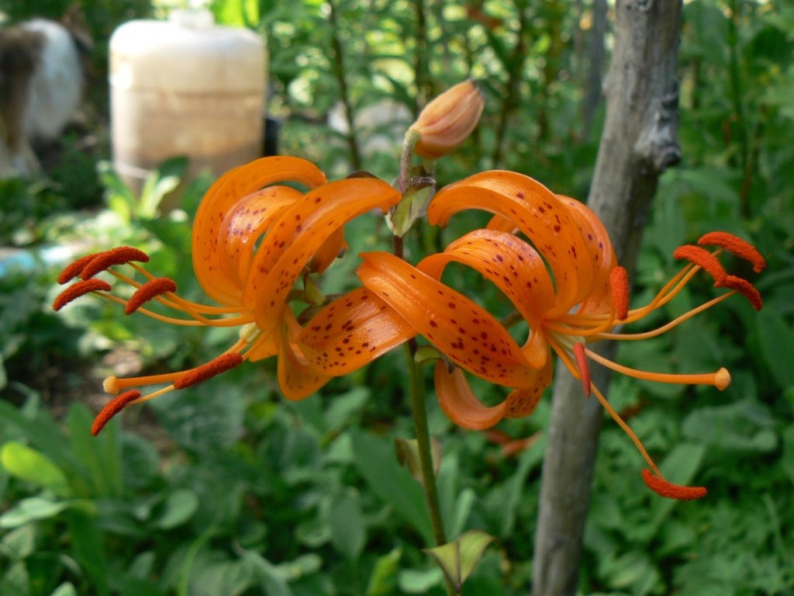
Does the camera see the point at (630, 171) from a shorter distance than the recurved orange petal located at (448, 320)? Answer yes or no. no
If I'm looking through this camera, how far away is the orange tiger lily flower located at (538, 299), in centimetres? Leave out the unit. 29.9
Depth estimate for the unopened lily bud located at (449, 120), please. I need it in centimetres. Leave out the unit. 33.4
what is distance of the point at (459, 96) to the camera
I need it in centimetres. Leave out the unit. 34.1
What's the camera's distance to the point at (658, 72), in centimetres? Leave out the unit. 38.6
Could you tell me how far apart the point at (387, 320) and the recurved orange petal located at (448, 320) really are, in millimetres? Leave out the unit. 20
